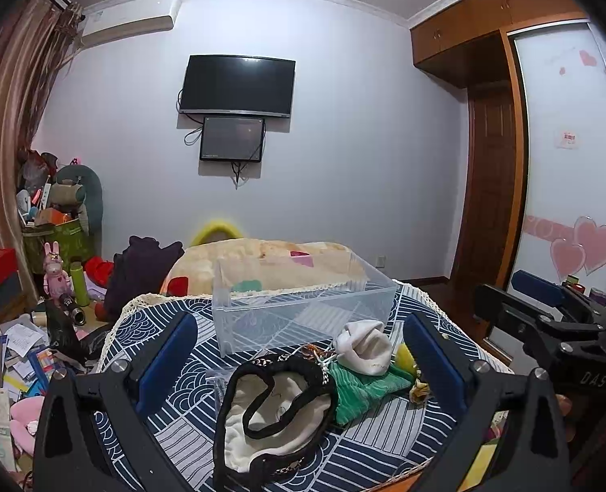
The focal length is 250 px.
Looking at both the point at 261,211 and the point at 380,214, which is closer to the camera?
the point at 261,211

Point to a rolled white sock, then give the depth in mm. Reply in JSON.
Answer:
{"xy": [365, 347], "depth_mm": 250}

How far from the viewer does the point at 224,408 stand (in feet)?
0.566

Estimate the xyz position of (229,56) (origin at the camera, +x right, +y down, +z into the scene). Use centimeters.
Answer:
(-47.8, -124.6, 123.3)

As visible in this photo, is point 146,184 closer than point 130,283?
No

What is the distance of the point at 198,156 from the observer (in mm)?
1445

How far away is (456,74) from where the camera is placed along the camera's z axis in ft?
5.036

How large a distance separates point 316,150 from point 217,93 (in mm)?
786

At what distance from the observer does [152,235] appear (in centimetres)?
149.8

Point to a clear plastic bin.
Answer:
(300, 305)

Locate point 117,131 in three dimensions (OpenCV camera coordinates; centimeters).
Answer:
(-127.3, -78.4, 121.4)

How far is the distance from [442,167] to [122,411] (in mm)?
2462

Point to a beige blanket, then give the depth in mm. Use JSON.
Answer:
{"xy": [259, 260], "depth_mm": 436}

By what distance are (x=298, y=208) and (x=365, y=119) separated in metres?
0.856

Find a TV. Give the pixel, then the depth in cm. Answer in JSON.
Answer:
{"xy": [238, 84], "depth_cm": 131.4}

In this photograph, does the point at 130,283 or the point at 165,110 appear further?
the point at 165,110

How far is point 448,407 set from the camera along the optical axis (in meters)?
0.061

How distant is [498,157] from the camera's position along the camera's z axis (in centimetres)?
156.1

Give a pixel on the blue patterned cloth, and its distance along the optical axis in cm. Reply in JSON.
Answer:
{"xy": [381, 438], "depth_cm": 17.8}

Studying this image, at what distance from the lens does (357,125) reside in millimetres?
1657

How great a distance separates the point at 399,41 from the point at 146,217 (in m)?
2.519

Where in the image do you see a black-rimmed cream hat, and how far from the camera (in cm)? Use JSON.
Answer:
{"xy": [272, 417], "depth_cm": 17.5}

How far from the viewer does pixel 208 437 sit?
0.576 feet
